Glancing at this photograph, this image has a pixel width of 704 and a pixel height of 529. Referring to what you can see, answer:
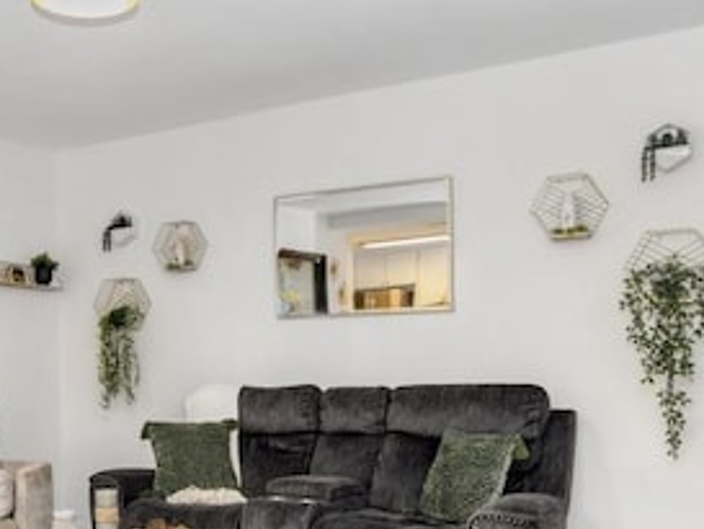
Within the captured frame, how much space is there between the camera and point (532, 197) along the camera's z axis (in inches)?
174

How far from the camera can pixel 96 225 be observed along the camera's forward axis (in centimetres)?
552

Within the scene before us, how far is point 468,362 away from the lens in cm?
449

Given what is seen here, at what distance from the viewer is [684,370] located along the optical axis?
4.07 metres

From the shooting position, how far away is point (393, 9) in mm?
3739

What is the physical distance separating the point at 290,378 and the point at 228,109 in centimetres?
147

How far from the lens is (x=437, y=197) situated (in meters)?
4.62

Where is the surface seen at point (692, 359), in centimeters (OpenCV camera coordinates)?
(136, 41, 409)

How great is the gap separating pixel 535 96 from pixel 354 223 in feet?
3.32

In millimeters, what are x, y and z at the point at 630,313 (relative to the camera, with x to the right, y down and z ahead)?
(1152, 224, 4207)

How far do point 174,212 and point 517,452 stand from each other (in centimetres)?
247

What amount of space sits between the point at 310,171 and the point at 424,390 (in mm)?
1369

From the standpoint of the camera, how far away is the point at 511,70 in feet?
14.9

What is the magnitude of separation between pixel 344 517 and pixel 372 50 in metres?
2.01

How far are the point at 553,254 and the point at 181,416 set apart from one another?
216 centimetres

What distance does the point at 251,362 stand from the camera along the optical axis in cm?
498

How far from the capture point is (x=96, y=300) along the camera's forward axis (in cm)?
546

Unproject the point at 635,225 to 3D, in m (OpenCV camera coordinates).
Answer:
(1.17, -0.15, 4.24)
